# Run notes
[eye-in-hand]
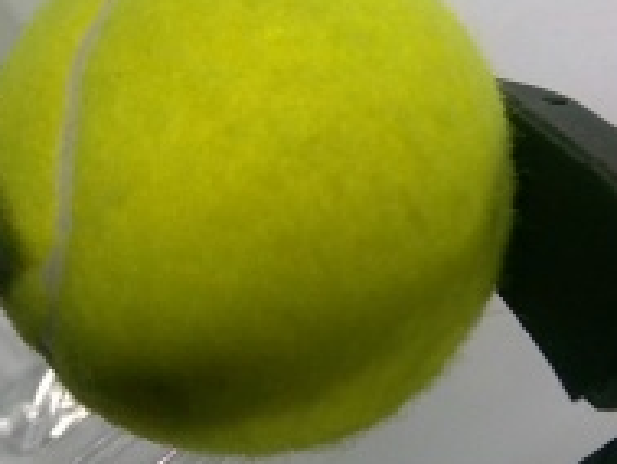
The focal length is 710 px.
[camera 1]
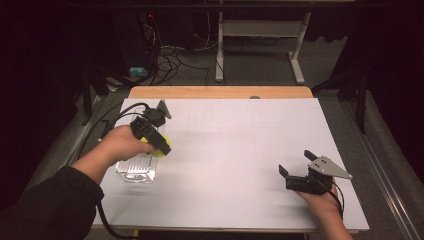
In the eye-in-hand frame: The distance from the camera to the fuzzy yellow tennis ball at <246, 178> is 7.0 centimeters.
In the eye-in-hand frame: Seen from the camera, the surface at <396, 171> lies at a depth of 7.4 centimeters.
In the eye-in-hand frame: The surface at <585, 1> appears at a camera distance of 22.6 centimeters.
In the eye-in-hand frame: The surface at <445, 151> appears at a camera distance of 7.8 centimeters.
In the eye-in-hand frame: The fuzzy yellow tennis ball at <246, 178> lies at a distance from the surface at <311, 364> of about 2.1 centimeters.
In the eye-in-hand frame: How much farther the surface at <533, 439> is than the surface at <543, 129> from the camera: 17.2 centimeters.
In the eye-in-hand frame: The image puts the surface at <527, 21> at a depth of 22.4 centimeters.
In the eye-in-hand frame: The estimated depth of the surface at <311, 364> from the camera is 7.6 centimeters.
